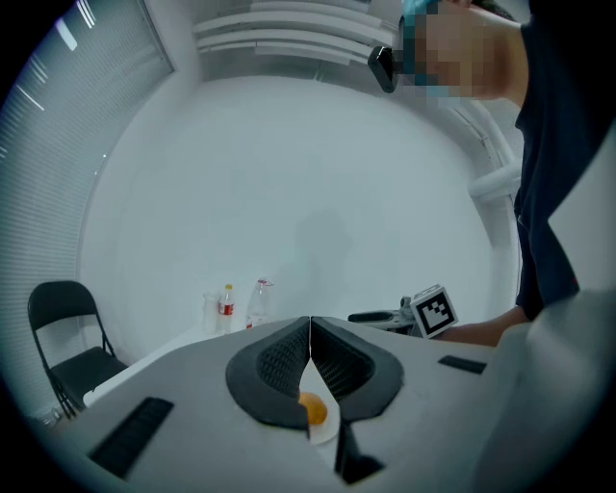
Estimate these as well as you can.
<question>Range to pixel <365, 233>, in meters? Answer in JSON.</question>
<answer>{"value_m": 0.745}</answer>
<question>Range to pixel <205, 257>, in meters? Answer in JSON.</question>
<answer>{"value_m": 0.628}</answer>
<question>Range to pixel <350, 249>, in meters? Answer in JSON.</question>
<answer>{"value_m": 0.723}</answer>
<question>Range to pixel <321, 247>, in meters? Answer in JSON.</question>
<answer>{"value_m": 0.706}</answer>
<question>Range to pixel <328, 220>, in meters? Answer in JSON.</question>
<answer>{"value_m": 0.728}</answer>
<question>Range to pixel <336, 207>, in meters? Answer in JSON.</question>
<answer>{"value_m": 0.743}</answer>
